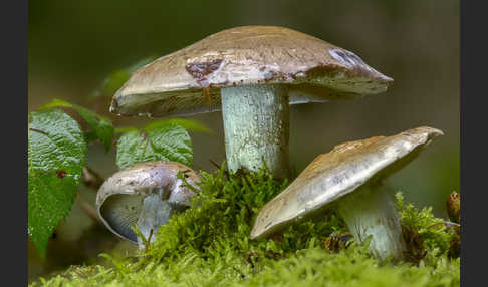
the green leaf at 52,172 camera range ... 23.6 cm
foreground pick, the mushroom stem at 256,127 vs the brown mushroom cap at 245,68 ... the brown mushroom cap
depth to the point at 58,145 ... 24.0 cm
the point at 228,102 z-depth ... 22.6 cm
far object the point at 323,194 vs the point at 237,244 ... the point at 237,244
